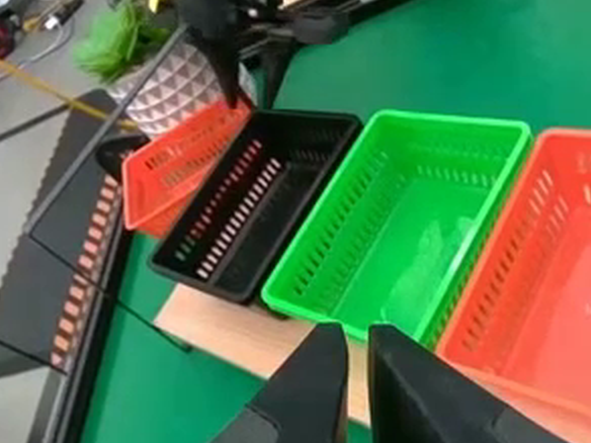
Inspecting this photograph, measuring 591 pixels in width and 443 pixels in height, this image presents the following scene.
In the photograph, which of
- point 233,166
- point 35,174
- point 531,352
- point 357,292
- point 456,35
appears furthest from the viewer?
point 35,174

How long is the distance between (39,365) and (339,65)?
6.249ft

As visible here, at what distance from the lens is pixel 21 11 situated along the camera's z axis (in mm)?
4551

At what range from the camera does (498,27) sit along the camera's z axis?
0.625m

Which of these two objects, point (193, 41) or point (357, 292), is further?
point (193, 41)

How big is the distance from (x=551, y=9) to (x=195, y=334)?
1.421ft

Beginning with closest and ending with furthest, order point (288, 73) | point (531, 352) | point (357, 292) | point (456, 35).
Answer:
point (531, 352) < point (357, 292) < point (456, 35) < point (288, 73)

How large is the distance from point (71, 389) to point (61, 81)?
129.56 inches

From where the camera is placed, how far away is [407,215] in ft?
1.503

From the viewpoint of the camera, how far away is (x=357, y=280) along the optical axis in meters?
0.450

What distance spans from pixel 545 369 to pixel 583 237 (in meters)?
0.087

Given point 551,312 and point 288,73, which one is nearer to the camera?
point 551,312

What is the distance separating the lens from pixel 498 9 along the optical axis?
0.642 m

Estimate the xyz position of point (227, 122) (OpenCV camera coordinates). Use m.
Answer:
(-0.072, -0.105, 0.700)

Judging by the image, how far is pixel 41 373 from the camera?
2222 millimetres

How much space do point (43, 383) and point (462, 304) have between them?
6.946 ft

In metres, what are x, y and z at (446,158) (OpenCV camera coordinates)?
(0.101, -0.042, 0.439)

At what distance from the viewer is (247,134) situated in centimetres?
54.1

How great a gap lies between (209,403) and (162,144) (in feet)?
0.960

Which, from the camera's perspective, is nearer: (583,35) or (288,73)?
(583,35)

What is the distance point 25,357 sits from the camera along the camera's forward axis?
7.562 ft

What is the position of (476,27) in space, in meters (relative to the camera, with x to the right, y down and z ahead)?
(0.177, -0.190, 0.641)

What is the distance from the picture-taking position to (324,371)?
82 mm
